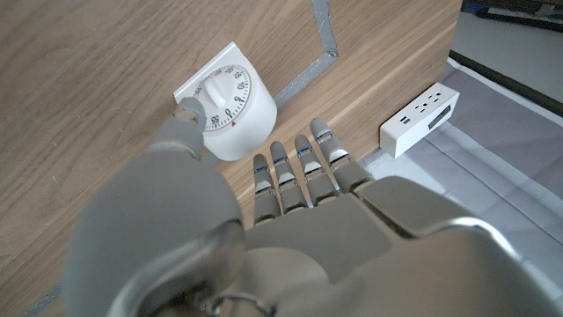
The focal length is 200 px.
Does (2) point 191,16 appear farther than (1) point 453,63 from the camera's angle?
No

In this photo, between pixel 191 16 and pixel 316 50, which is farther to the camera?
pixel 316 50

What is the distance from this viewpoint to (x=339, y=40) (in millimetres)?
244

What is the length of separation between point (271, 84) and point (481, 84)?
53.4 centimetres

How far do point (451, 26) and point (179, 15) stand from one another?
39.8 centimetres

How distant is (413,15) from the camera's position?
0.882ft

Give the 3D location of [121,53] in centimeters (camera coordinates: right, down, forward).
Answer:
(-12.9, -8.4, 16.4)

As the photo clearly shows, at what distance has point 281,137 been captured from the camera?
302 millimetres

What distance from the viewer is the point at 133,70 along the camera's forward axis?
17.4 cm

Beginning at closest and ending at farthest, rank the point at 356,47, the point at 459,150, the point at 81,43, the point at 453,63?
the point at 81,43, the point at 356,47, the point at 459,150, the point at 453,63

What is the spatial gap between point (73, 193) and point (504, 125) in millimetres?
732

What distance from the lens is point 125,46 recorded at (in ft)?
0.533

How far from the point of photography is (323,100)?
0.292m

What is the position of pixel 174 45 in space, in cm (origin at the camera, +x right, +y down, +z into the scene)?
(-9.2, -9.7, 17.6)

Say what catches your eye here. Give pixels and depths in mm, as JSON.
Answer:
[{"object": "timer", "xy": [223, 100], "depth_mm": 161}]

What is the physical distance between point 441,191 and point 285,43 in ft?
1.350

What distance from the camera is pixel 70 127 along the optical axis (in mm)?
180

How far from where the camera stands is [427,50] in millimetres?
324
